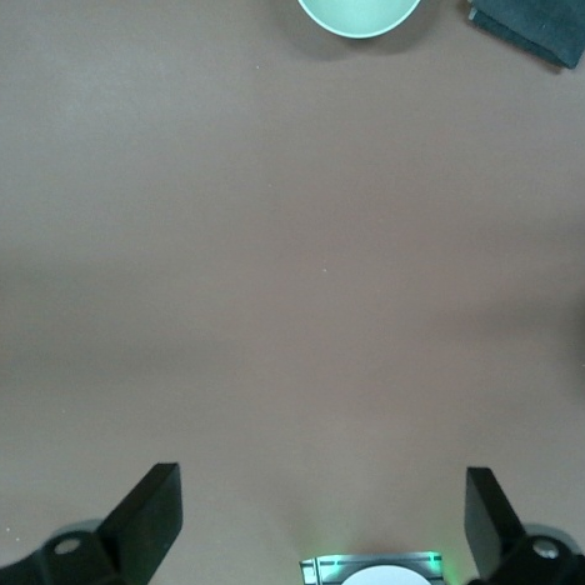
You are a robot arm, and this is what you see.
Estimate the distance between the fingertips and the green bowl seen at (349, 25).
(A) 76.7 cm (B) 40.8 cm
B
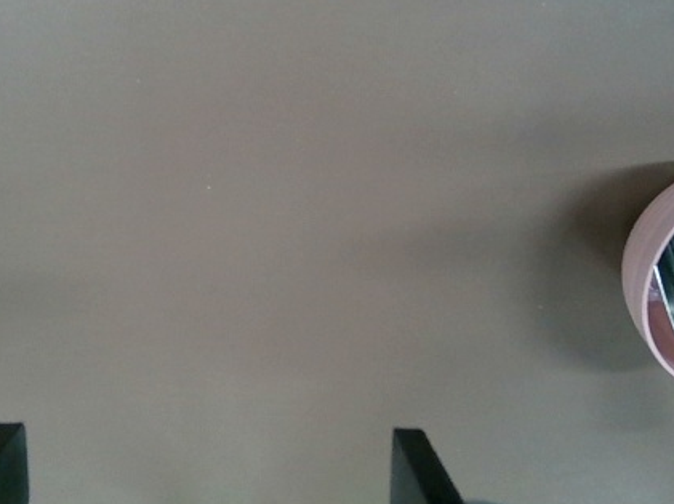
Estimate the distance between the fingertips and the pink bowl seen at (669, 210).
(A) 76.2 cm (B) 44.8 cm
B
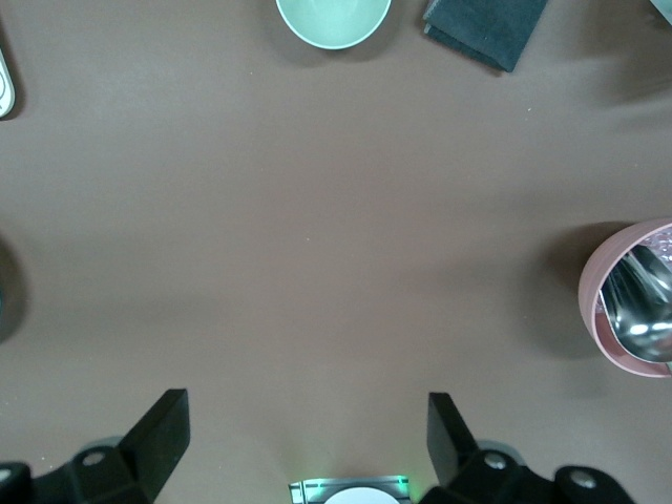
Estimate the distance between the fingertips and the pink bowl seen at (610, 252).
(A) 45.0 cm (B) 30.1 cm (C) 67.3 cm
A
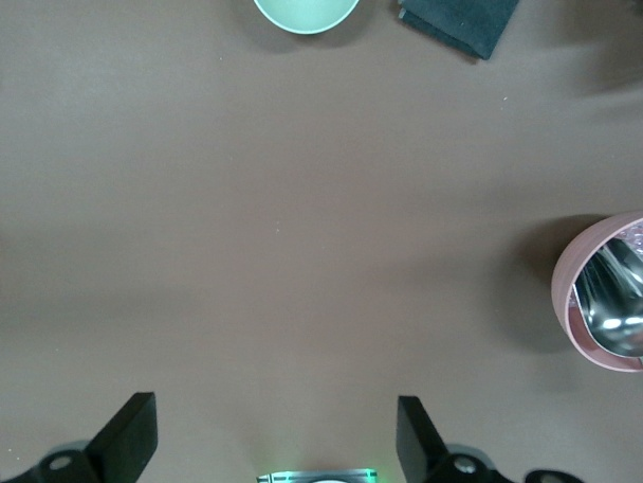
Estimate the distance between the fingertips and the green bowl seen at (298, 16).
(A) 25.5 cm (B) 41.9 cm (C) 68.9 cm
B
